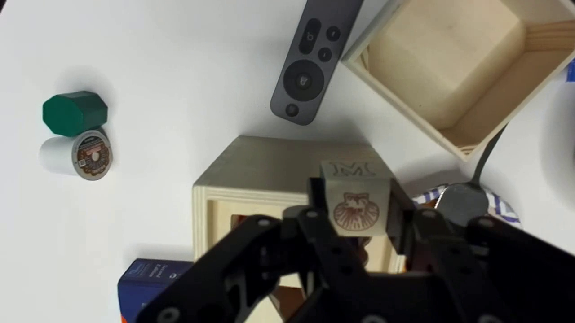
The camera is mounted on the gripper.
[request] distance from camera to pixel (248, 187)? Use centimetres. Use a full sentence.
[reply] In camera coordinates, pixel (248, 187) has a depth of 21.1 centimetres.
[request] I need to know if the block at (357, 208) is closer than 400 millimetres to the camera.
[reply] yes
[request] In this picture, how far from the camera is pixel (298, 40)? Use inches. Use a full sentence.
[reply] In this image, the depth of pixel (298, 40) is roughly 12.0 inches.
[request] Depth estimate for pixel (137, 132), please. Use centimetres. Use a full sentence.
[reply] The distance from the camera to pixel (137, 132) is 34.5 centimetres.
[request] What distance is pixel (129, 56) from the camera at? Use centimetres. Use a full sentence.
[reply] The range from the camera to pixel (129, 56) is 32.1 centimetres.
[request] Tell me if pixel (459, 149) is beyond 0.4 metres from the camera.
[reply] no
